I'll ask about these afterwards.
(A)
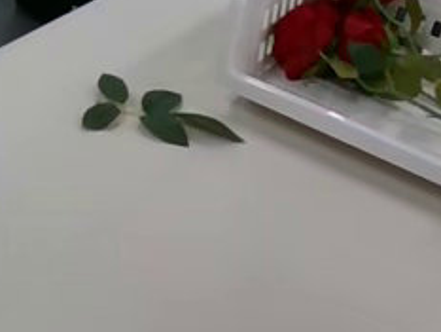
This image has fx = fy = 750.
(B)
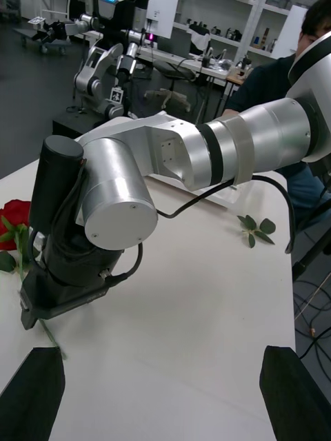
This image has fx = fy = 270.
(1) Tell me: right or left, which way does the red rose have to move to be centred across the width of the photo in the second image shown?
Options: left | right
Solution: right
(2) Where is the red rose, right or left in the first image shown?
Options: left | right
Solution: right
